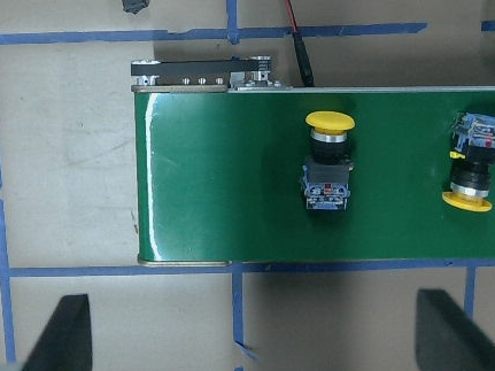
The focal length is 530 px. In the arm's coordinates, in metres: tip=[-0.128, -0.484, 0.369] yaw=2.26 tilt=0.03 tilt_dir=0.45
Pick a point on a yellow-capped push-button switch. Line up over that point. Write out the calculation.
Yellow-capped push-button switch: at (327, 122)
Spot straight below the gripper: (225, 131)
Gap right in the image: about 0.086 m
Gap up in the image: about 0.008 m
Image right, in the arm's axes = (cos(yaw), sin(yaw)) = (cos(2.26), sin(2.26)) = (-0.636, 0.772)
Image up, in the arm's axes = (-sin(yaw), cos(yaw)) = (-0.772, -0.636)
Move = gap right * image right + gap up * image up = 0.086 * (-0.636, 0.772) + 0.008 * (-0.772, -0.636) = (-0.061, 0.061) m
Target = tip + move = (-0.128, -0.484) + (-0.061, 0.061) = (-0.189, -0.423) m
Distance to move = sqrt((-0.061)^2 + 0.061^2) = 0.086 m
Already lined up (within 0.02 m)? 0.086 >= 0.02, so no
